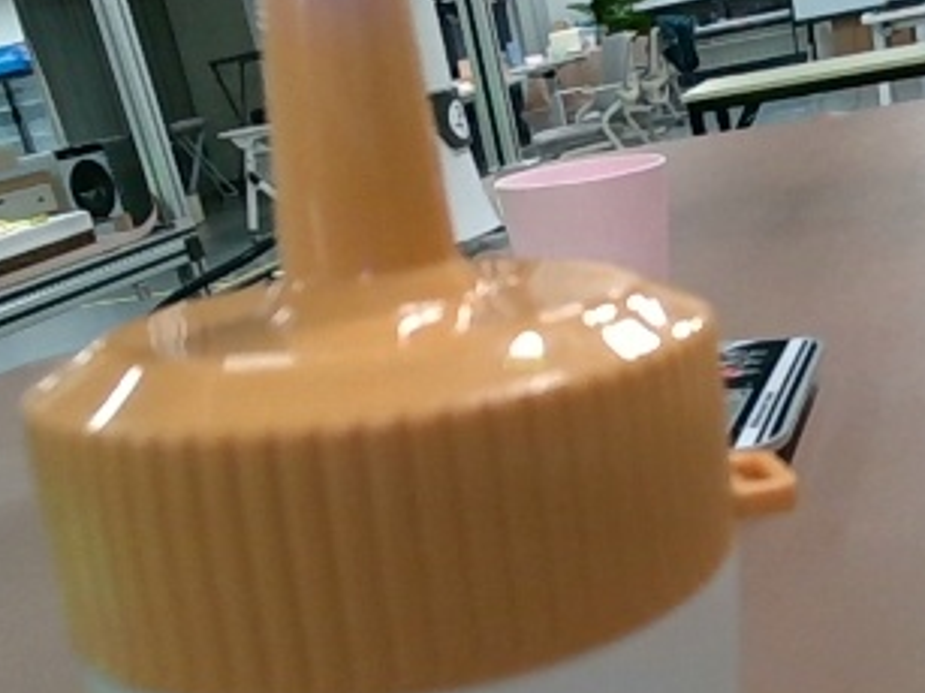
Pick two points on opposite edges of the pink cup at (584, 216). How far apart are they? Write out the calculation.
True span ≈ 7.0 cm
Edges: (504, 216), (667, 216)
Span in the image = 667 - 504 = 163 px
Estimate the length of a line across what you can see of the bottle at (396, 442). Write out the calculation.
True span ≈ 5.4 cm
Edges: (31, 442), (721, 442)
Span in the image = 721 - 31 = 690 px
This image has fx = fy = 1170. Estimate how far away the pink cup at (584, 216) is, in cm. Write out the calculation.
Distance from the camera = focal length · true span / span in the image = 1170 · 7.0 / 163 = 50.2 cm
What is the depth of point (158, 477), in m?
0.082
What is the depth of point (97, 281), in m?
1.876
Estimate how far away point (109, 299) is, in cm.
191.6
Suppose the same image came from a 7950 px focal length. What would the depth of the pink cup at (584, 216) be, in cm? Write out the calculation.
Distance from the camera = focal length · true span / span in the image = 7950 · 7.0 / 163 = 341.4 cm
